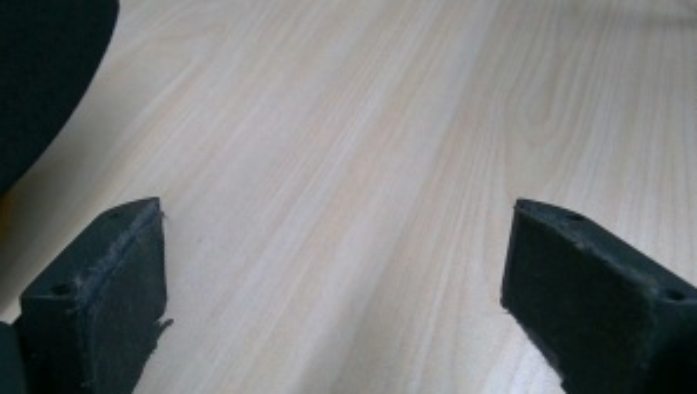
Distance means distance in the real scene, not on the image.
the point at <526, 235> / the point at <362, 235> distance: 98 millimetres
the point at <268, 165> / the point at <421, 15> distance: 135 millimetres
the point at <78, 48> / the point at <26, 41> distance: 15 millimetres
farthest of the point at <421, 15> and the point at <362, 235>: the point at <421, 15>
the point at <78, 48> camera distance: 133 millimetres
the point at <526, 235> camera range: 97 millimetres
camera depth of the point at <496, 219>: 203 millimetres
